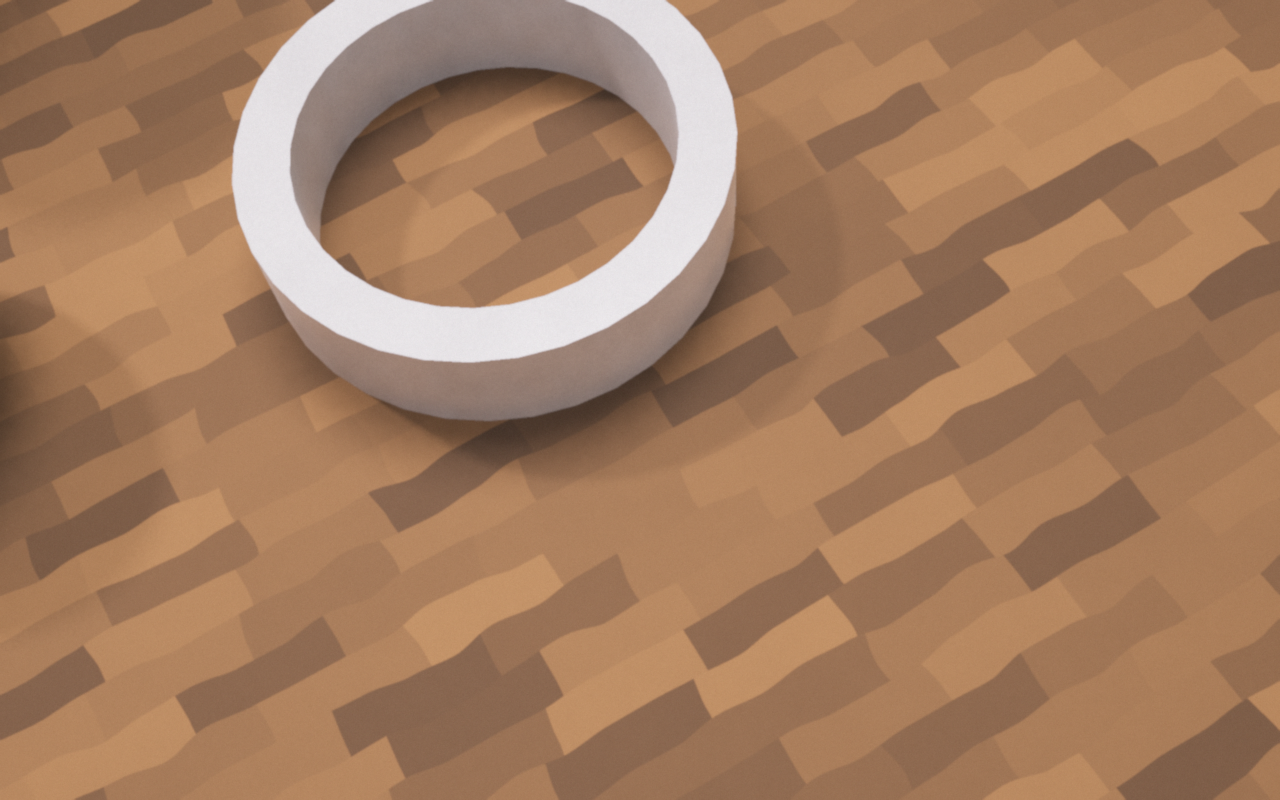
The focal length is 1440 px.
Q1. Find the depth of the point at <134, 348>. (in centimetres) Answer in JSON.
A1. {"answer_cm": 29}

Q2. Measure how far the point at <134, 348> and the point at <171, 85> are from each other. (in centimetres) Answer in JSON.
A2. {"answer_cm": 7}

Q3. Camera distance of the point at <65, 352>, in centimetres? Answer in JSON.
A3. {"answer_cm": 29}

